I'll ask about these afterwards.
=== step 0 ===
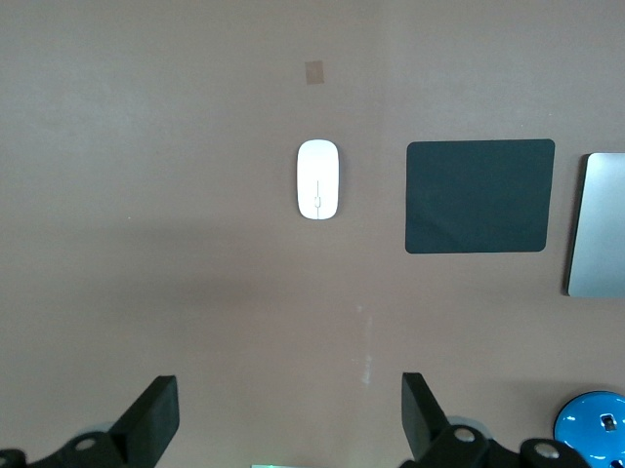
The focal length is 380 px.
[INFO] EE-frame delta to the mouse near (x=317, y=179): right 1 cm, up 11 cm, forward 38 cm
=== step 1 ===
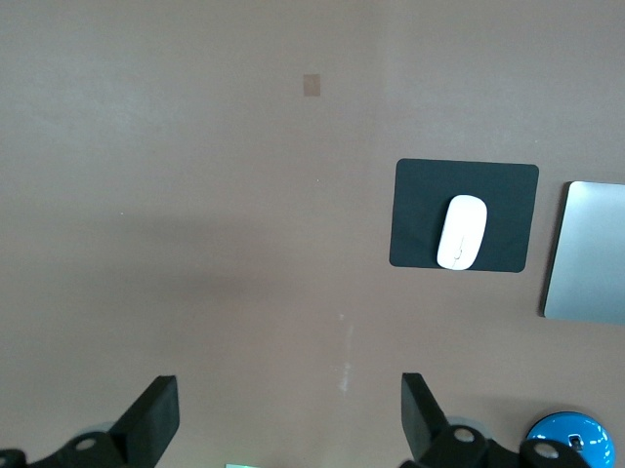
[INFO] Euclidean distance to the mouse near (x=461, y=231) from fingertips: 45 cm
